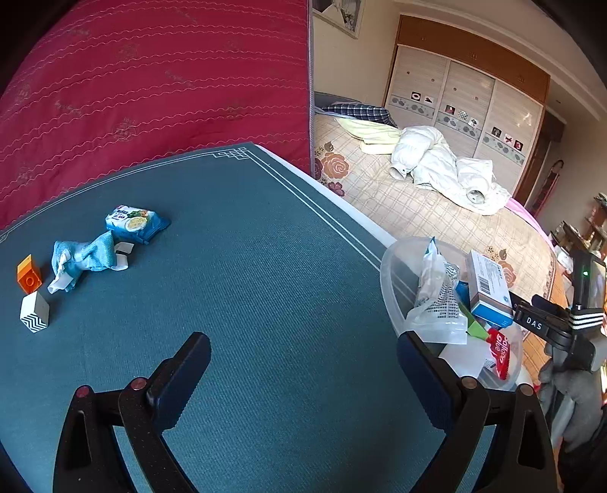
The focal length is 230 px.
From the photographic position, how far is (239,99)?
53.1 centimetres

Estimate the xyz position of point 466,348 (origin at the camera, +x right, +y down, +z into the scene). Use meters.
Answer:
(0.151, 0.075, 0.172)

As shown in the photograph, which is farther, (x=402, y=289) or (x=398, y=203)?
(x=398, y=203)

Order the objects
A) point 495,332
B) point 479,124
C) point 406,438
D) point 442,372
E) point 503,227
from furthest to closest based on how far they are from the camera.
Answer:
1. point 479,124
2. point 503,227
3. point 495,332
4. point 406,438
5. point 442,372

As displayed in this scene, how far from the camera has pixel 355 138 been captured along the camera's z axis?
95.2 centimetres

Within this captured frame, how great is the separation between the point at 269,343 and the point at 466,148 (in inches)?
143.95

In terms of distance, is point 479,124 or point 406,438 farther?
point 479,124

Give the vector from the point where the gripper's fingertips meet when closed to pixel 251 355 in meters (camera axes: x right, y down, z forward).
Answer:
(-0.044, 0.037, 0.050)

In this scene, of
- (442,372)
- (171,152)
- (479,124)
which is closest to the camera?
(442,372)

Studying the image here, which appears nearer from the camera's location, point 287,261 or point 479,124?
point 287,261

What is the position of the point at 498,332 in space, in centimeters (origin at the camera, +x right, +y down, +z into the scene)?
(23.0, 7.6, 20.1)

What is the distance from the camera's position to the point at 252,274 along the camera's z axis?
0.789 ft

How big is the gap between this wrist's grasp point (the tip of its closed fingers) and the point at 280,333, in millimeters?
76

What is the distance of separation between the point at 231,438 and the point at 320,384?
8.3cm

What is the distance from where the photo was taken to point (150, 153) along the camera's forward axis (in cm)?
44.6

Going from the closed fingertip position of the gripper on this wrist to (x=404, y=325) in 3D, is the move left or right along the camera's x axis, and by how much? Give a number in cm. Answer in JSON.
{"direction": "right", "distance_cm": 8.3}

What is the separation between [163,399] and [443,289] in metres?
0.250

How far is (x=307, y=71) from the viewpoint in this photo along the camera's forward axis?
619mm

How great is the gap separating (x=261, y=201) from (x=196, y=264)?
14.8 cm

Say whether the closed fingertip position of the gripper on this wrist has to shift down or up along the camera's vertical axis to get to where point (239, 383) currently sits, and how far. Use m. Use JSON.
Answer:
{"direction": "down", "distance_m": 0.055}

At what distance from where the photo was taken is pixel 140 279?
0.205 m

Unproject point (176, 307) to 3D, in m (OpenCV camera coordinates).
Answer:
(-0.120, 0.037, 0.195)

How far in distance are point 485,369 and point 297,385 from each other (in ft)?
0.715

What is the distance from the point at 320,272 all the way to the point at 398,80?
373.2 cm

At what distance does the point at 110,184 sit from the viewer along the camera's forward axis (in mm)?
318

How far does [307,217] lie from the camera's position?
32.8 cm

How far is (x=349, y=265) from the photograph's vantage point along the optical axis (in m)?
0.275
